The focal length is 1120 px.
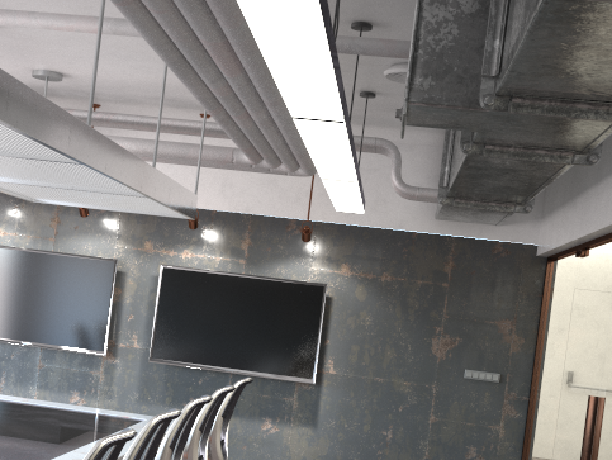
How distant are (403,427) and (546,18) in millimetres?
7466

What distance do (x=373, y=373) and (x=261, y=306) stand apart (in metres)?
1.23

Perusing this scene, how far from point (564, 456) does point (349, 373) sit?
9.04 ft

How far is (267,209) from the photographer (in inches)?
429

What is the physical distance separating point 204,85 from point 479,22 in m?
1.61

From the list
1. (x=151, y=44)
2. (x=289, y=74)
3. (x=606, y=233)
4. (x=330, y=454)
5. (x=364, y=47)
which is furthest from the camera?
(x=330, y=454)

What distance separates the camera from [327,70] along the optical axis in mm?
3602

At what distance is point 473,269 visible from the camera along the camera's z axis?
1072 centimetres

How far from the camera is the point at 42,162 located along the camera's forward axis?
6041 mm

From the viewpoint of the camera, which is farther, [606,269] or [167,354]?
[167,354]

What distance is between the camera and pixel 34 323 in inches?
427

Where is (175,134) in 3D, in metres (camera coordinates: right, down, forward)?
(-1.28, -0.93, 11.02)

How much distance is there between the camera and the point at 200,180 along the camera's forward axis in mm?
10965

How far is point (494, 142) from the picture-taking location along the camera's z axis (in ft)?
19.8

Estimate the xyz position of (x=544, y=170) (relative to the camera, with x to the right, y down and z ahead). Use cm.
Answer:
(139, -34, 686)

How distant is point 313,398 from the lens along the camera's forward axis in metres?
10.7

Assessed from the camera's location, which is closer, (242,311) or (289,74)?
(289,74)

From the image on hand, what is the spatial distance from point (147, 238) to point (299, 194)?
1544 mm

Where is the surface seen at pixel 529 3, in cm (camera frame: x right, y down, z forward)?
(73, -75, 391)

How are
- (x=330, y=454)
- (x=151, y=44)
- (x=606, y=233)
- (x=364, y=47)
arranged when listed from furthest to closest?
(x=330, y=454) > (x=606, y=233) > (x=364, y=47) > (x=151, y=44)

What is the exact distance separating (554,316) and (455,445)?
1611 millimetres

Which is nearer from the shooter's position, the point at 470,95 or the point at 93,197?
the point at 470,95

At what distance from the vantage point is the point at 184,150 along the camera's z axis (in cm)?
917
